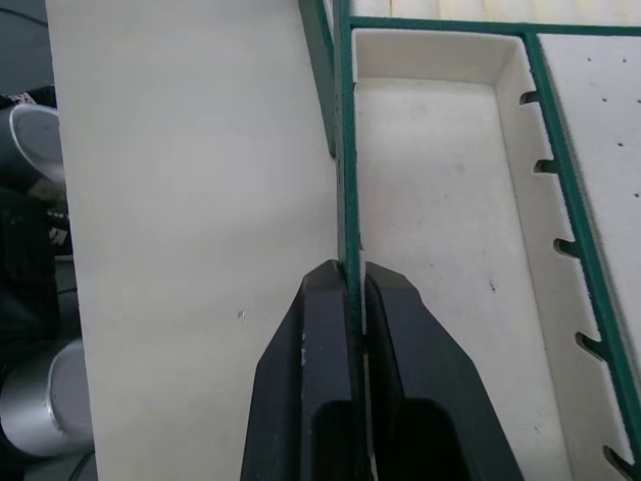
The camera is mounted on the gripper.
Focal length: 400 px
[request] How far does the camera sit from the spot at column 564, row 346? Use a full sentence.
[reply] The distance from the camera to the spot at column 564, row 346 is 4.0 in.
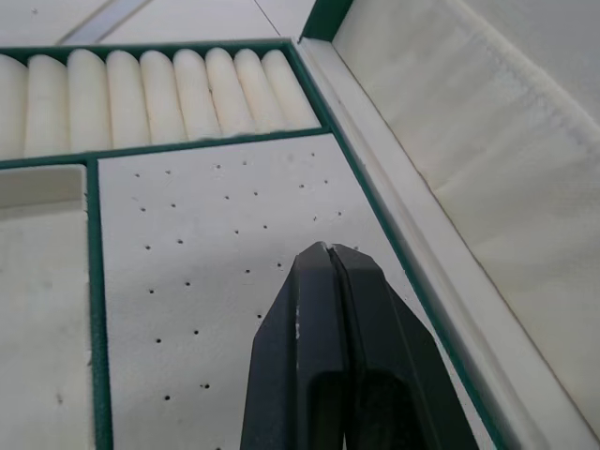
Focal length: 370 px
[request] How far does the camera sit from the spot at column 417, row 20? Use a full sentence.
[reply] The distance from the camera to the spot at column 417, row 20 is 6.0 in.
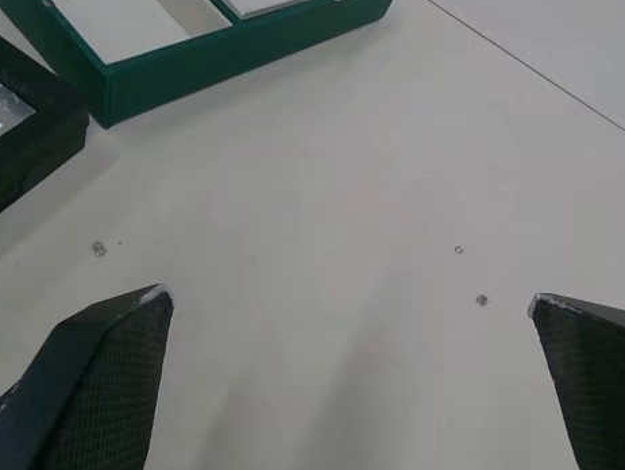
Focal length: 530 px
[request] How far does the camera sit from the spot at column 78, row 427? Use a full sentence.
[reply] The distance from the camera to the spot at column 78, row 427 is 2.4 in.
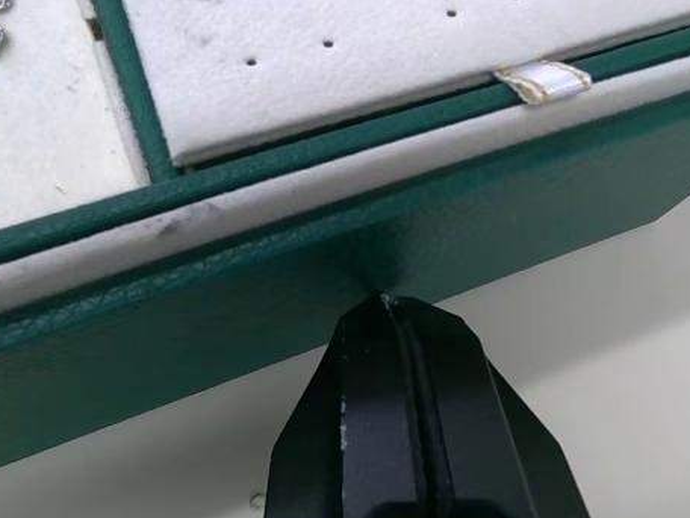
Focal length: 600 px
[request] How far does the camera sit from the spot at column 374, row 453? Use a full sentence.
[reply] The distance from the camera to the spot at column 374, row 453 is 2.4 in.
